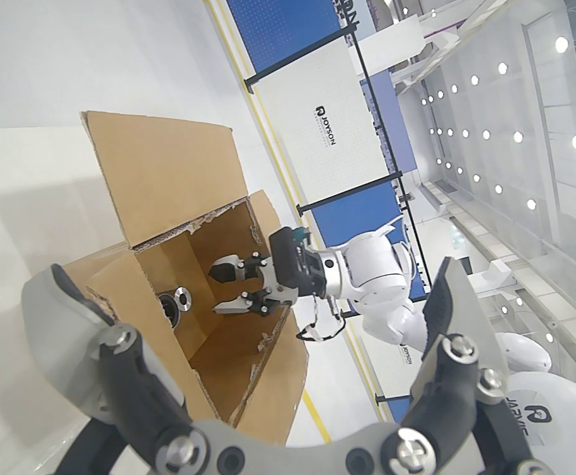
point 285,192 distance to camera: 3198 millimetres.
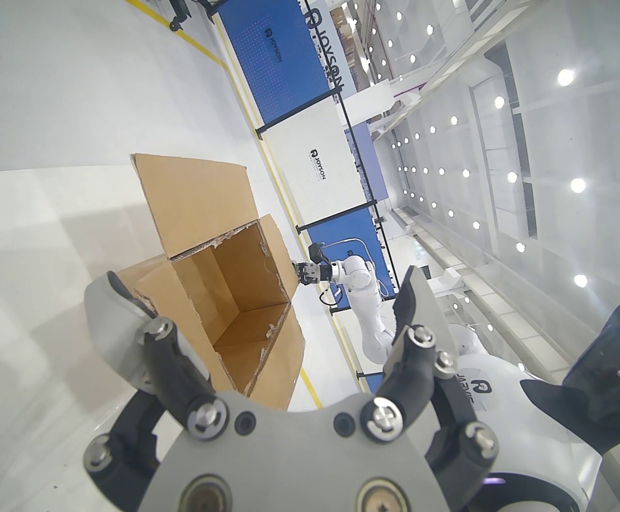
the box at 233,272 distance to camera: 601 millimetres.
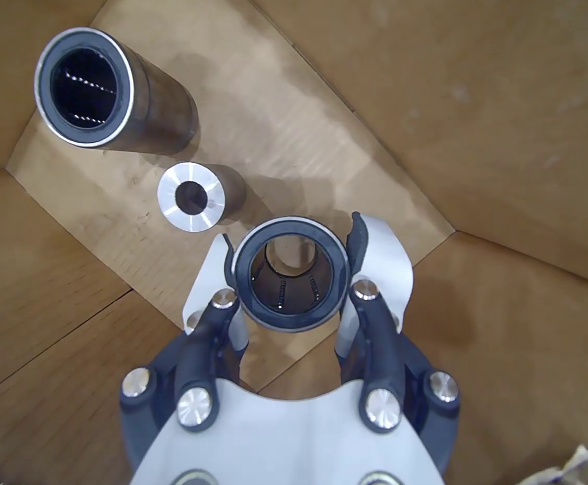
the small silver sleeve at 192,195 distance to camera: 143 millimetres.
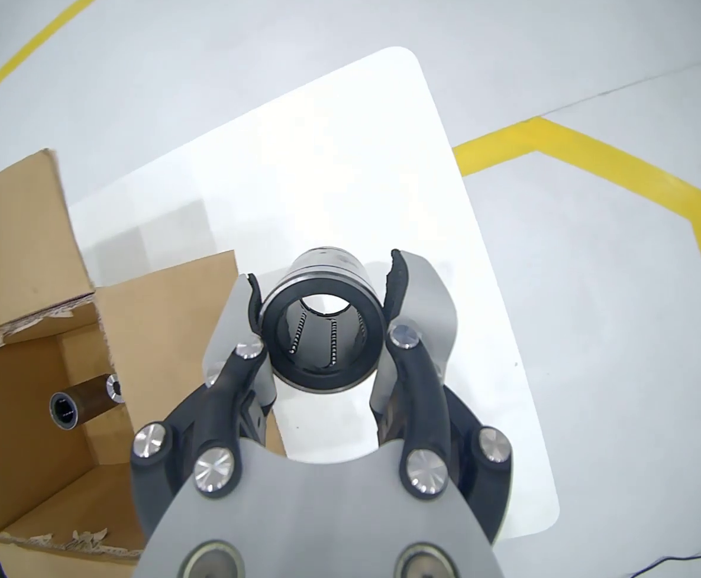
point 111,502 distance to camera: 301 millimetres.
